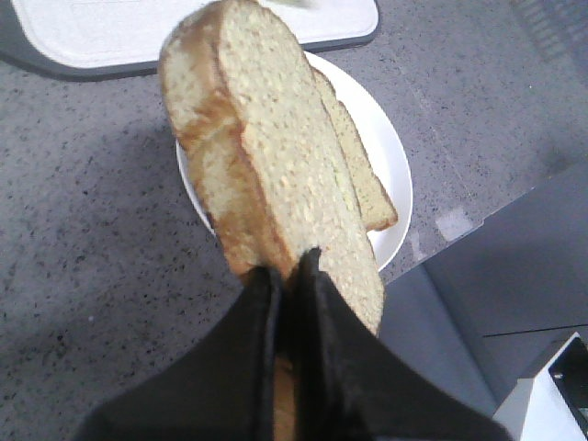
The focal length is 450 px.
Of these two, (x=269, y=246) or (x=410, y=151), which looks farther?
(x=410, y=151)

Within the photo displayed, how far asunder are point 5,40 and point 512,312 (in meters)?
1.314

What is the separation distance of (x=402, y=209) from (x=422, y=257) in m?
0.046

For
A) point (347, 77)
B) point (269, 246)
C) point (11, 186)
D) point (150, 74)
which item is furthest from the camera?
point (347, 77)

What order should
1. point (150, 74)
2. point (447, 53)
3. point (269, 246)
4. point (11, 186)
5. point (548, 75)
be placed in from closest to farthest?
point (269, 246) < point (11, 186) < point (150, 74) < point (447, 53) < point (548, 75)

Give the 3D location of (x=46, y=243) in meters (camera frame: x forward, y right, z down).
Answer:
(0.238, -0.130, 0.022)

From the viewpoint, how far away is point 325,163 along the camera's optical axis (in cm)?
15.7

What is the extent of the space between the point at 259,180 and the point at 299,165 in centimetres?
2.5

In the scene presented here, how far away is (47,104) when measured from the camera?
0.263 meters

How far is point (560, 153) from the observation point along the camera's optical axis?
512 mm

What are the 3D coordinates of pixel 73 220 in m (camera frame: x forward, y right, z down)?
(0.248, -0.121, 0.011)

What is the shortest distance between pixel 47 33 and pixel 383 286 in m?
0.244

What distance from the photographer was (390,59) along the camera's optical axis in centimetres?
42.8

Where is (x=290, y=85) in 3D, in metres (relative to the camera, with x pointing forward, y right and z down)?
(0.145, -0.001, -0.037)

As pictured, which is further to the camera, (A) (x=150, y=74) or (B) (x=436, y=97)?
(B) (x=436, y=97)

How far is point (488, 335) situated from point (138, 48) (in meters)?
1.342

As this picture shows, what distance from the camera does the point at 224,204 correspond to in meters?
0.118

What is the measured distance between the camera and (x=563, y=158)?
51.1cm

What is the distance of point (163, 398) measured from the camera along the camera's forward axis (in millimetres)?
60

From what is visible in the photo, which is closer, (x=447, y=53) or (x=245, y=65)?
(x=245, y=65)

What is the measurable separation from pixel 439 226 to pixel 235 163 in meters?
0.302

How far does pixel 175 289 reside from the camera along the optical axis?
261 mm

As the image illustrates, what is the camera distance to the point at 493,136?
0.463 meters
